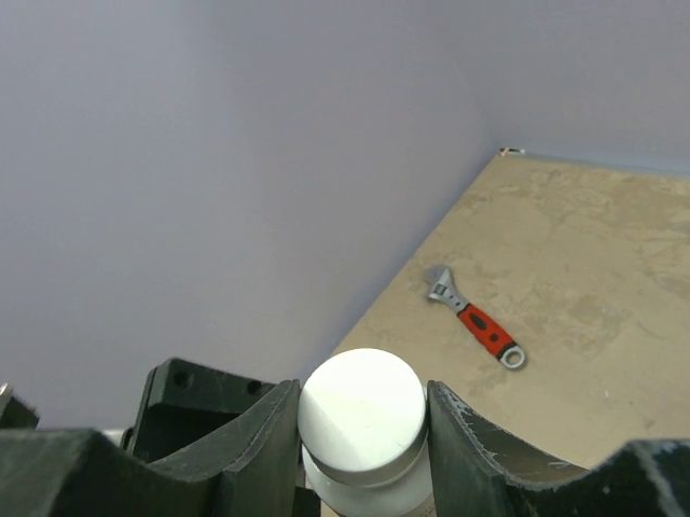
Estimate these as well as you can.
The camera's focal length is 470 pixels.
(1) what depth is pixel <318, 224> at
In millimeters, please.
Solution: 778 millimeters
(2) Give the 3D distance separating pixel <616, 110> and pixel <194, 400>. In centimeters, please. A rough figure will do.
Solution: 69 centimeters
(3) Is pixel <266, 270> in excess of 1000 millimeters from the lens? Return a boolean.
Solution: false
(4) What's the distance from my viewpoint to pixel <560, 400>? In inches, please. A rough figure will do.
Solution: 21 inches
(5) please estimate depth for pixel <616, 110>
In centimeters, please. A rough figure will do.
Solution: 65 centimeters
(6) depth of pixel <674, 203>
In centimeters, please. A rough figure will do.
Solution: 60 centimeters
